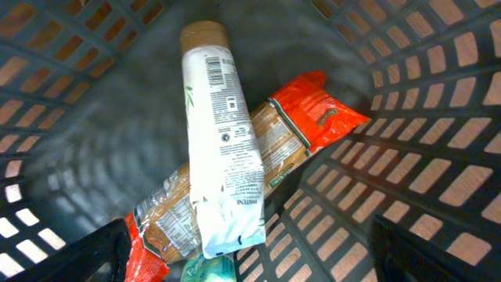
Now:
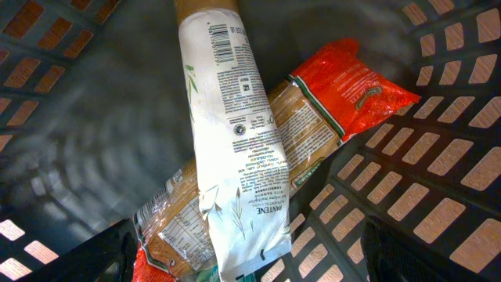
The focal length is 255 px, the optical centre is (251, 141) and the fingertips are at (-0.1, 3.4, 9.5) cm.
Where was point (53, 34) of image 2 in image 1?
[86, 58]
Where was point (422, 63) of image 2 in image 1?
[375, 92]
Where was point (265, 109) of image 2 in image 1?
[247, 122]
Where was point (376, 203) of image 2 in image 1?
[344, 210]
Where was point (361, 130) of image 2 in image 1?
[325, 144]
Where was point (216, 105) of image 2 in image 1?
[208, 118]
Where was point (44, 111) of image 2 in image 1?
[67, 118]
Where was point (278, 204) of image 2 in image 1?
[253, 198]
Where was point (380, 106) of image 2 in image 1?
[338, 124]
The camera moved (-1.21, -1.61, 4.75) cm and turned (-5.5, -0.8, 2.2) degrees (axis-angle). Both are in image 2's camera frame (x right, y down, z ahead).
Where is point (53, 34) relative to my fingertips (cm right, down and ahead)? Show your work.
Match in image 1: (86, 58)
Lens distortion: small
With the camera's turn undone = (86, 58) rotated by (5.5, 0.8, -2.2) degrees = (82, 38)
Disparity in x = 82 - 53 = 29 px
Pixels from centre = 82 - 251 = -169 px
Depth = (focal length * move right - pixels from centre * move ahead) / disparity = (255 * (-1.21) - (-169) * 4.75) / 29 = (-308.55 - (-802.75)) / 29 = 494.2 / 29 = 17.0 cm
Right of the camera ~ -13.4 cm
Down from the camera ~ -7.3 cm
Offset = (right, down, depth) - fingertips = (-13.4, -7.3, 17.0) - (-0.1, 3.4, 9.5) = (-13.3, -10.7, 7.5) cm
Between the fingers? no
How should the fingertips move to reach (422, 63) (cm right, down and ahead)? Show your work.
Match in image 1: (375, 92)
Lens distortion: small
With the camera's turn undone = (375, 92) rotated by (5.5, 0.8, -2.2) degrees = (380, 61)
Disparity in x = 380 - 422 = -42 px
Pixels from centre = 380 - 251 = 129 px
Depth = (focal length * move right - pixels from centre * move ahead) / disparity = (255 * (-1.21) - 129 * 4.75) / (-42) = (-308.55 - 612.75) / (-42) = -921.3 / (-42) = 21.9 cm
Right of the camera ~ 14.9 cm
Down from the camera ~ -6.9 cm
Offset = (right, down, depth) - fingertips = (14.9, -6.9, 21.9) - (-0.1, 3.4, 9.5) = (15.0, -10.3, 12.4) cm
Between the fingers? no
